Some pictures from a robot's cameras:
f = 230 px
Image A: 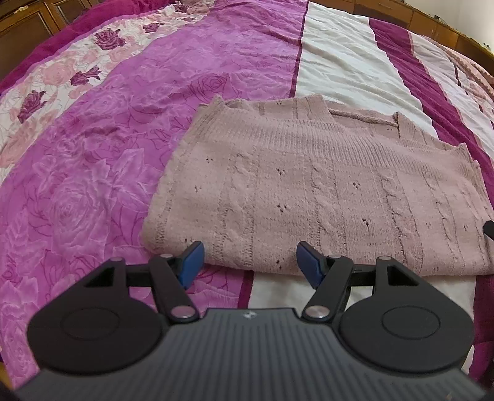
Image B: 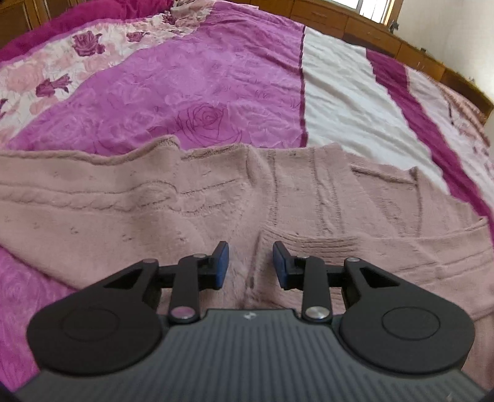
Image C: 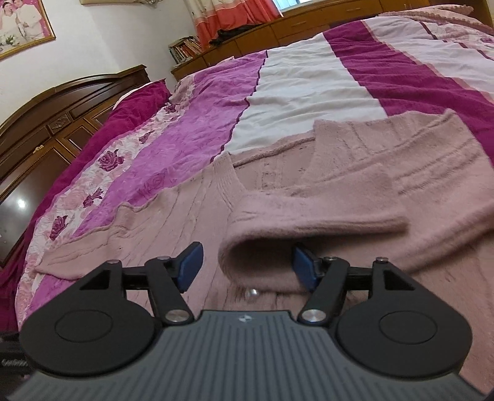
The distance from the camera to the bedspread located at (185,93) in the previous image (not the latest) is 330 mm.
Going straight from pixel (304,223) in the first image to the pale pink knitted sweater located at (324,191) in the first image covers 47 mm.
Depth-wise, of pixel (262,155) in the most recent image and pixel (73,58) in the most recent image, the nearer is pixel (262,155) in the most recent image.
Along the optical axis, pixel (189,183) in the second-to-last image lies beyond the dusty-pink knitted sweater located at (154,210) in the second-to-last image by 49 mm.
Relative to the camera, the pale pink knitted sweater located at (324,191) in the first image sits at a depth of 219 mm.
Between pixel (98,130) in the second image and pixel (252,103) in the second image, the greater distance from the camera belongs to pixel (252,103) in the second image.
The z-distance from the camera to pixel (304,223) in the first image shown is 192 mm.
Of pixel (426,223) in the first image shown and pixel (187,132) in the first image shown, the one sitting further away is pixel (187,132) in the first image shown.
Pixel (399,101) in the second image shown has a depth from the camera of 558 mm.
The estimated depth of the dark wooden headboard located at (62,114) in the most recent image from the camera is 1057 mm.
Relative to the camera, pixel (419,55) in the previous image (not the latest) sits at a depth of 1591 mm.
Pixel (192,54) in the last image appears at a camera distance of 2318 mm.
